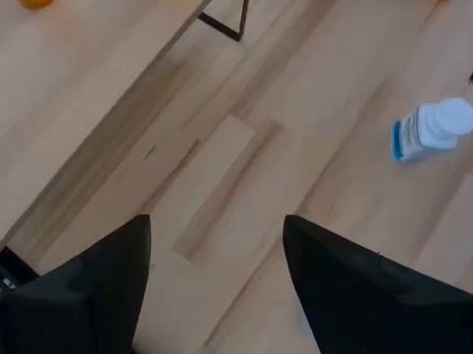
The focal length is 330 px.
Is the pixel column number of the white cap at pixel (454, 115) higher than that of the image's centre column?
Yes.
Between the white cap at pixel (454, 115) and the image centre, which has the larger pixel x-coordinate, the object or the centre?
The object.
